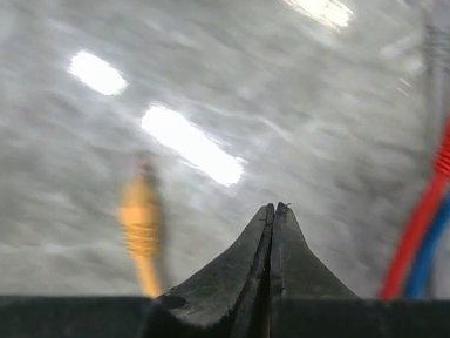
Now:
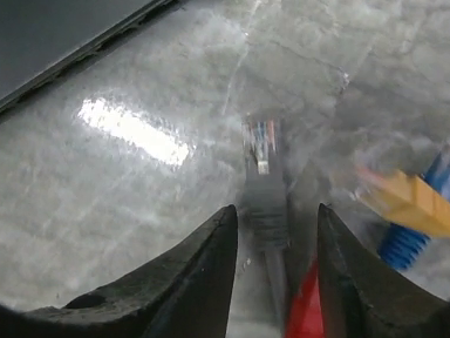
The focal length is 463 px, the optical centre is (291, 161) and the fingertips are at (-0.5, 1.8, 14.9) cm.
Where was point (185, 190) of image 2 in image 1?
[362, 19]
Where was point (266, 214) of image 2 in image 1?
[440, 31]
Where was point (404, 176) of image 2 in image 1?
out of view
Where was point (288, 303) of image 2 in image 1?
[445, 120]
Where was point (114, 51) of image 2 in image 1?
out of view
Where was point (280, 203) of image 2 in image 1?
out of view
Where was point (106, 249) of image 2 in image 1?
[284, 64]
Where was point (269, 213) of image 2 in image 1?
[442, 30]
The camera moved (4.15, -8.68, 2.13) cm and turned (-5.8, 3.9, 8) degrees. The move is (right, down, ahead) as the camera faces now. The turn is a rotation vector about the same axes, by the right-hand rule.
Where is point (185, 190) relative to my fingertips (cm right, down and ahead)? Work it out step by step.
Same point in image 1: (362, 19)
Lens distortion: small
With the camera's turn undone = (362, 19) rotated by (5.8, -3.9, -8) degrees = (308, -40)
Parallax in y = -40 - 190 = -230 px
Pixels from centre = -40 - 161 = -201 px
Depth = (focal length * move down - pixels from centre * move ahead) / parallax = (463 * (-8.68) - (-201) * 2.13) / (-230) = (-4018.84 - (-428.13)) / (-230) = -3590.71 / (-230) = 15.6 cm
Right of the camera = (x - centre x) * depth / focal length = (185 - 291) * 15.6 / 463 = -3.6 cm
Down from the camera = (y - centre y) * depth / focal length = (190 - 161) * 15.6 / 463 = 1.0 cm
Offset = (right, down, depth) - fingertips = (-3.6, 1.0, 15.6) - (-0.5, 1.8, 14.9) = (-3.1, -0.8, 0.7) cm
Between the fingers? maybe
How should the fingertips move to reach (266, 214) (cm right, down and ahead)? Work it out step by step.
Same point in image 1: (440, 31)
Lens distortion: small
With the camera's turn undone = (440, 31) rotated by (5.8, -3.9, -8) degrees = (388, -36)
Parallax in y = -36 - 214 = -250 px
Pixels from centre = -36 - 161 = -197 px
Depth = (focal length * move down - pixels from centre * move ahead) / parallax = (463 * (-8.68) - (-197) * 2.13) / (-250) = (-4018.84 - (-419.61)) / (-250) = -3599.23 / (-250) = 14.4 cm
Right of the camera = (x - centre x) * depth / focal length = (266 - 291) * 14.4 / 463 = -0.8 cm
Down from the camera = (y - centre y) * depth / focal length = (214 - 161) * 14.4 / 463 = 1.6 cm
Offset = (right, down, depth) - fingertips = (-0.8, 1.6, 14.4) - (-0.5, 1.8, 14.9) = (-0.3, -0.2, -0.5) cm
Between the fingers? yes
